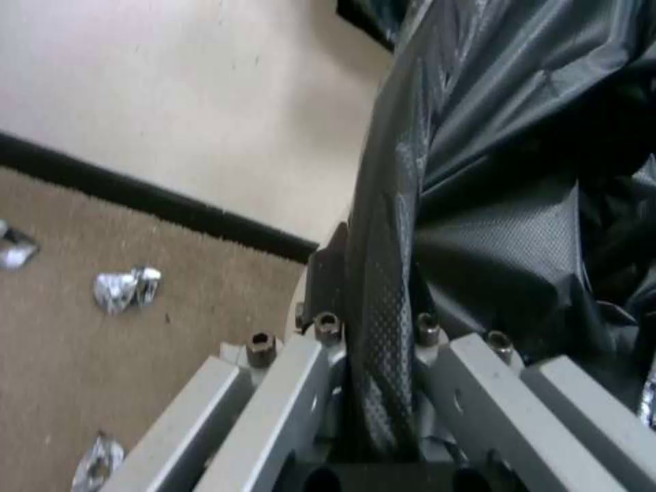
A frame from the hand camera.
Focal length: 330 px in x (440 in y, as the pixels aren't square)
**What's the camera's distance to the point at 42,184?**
534 mm, roughly.

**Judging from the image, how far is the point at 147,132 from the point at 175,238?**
Just about 157 mm.

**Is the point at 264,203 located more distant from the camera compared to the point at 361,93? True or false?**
True

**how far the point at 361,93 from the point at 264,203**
~239 mm

